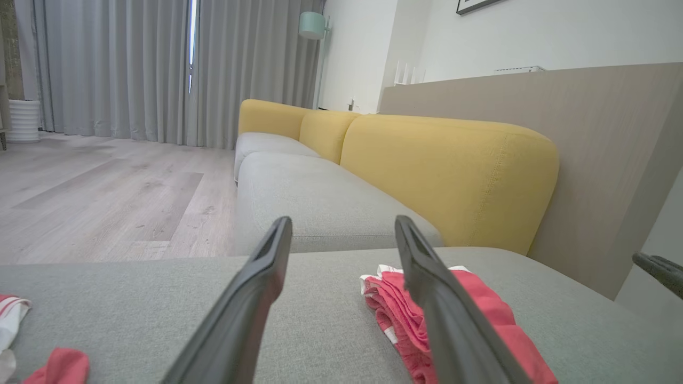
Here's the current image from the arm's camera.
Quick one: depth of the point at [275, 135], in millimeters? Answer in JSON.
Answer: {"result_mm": 2607}
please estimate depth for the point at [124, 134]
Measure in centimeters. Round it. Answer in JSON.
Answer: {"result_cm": 291}
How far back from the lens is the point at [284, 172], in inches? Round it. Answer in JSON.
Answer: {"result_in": 40}
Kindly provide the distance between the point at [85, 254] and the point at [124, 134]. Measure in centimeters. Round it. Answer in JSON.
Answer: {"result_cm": 274}
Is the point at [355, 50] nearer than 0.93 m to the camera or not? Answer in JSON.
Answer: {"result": false}
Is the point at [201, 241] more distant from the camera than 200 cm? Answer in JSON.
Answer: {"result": false}
